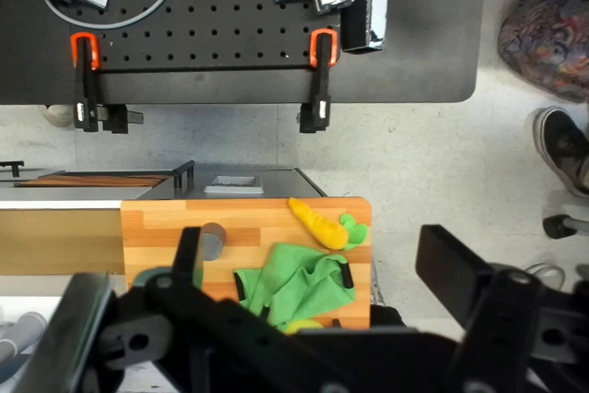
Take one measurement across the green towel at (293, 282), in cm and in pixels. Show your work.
Physical size ≈ 12.3 cm
Opposite edges: (278, 243), (307, 318)
Size in pixels = √((307 − 278)² + (318 − 243)²) = 80 px
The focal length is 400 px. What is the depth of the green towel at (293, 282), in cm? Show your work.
Depth = focal length × physical size ÷ size in pixels = 400 × 12.3 ÷ 80 = 61.5 cm
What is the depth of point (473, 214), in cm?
117.1
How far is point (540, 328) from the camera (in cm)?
10.8
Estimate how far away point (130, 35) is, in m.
0.453
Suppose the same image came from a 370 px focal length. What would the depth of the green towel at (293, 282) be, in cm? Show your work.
Depth = focal length × physical size ÷ size in pixels = 370 × 12.3 ÷ 80 = 56.9 cm
